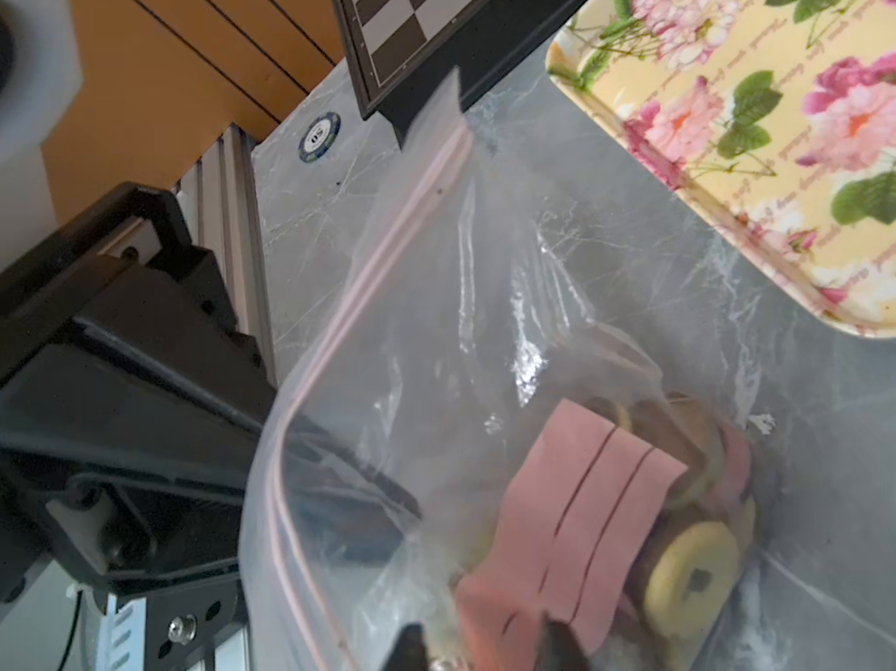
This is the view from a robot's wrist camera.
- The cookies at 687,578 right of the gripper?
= yes
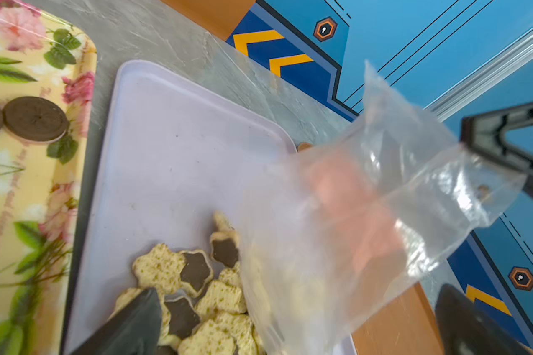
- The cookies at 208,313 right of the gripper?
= no
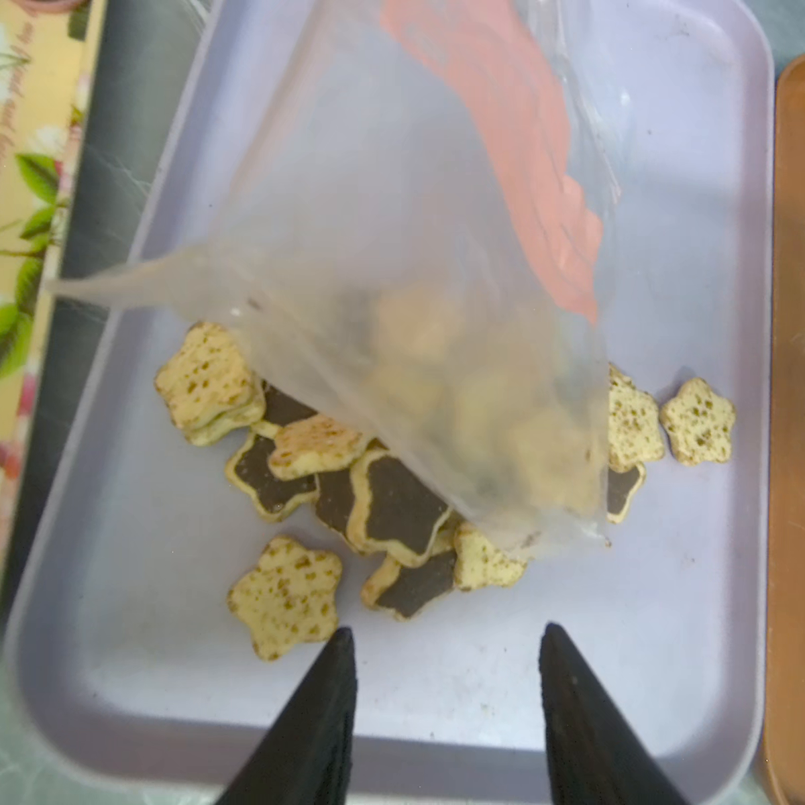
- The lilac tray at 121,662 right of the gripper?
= no
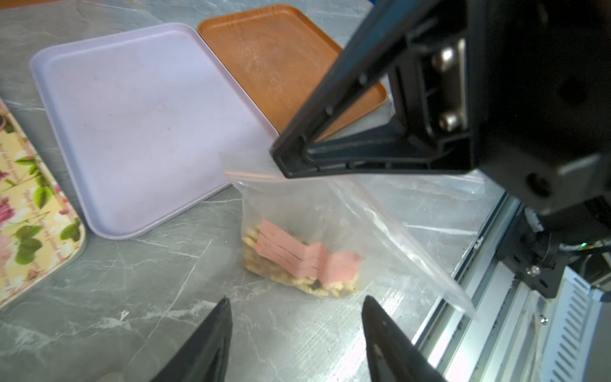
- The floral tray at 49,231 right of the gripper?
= no
